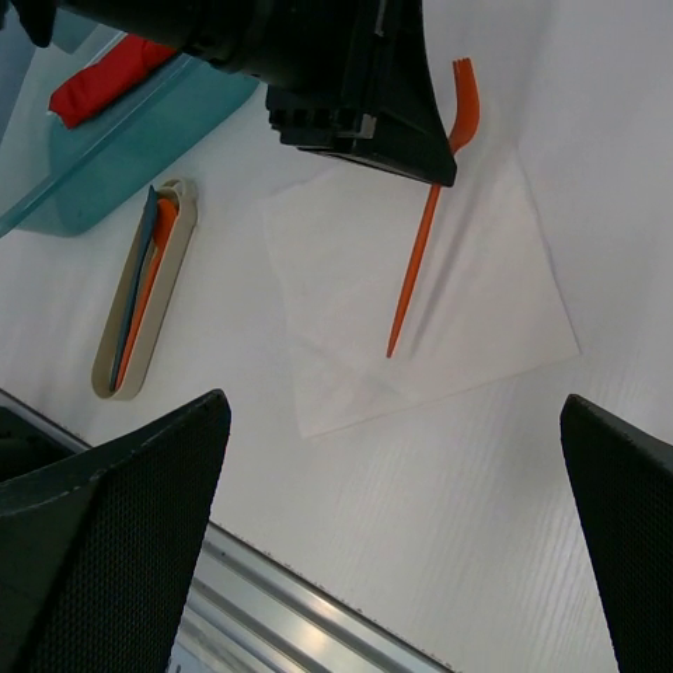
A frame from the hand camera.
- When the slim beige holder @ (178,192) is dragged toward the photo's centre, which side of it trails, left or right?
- Left.
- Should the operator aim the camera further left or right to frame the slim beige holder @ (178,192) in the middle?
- Left.
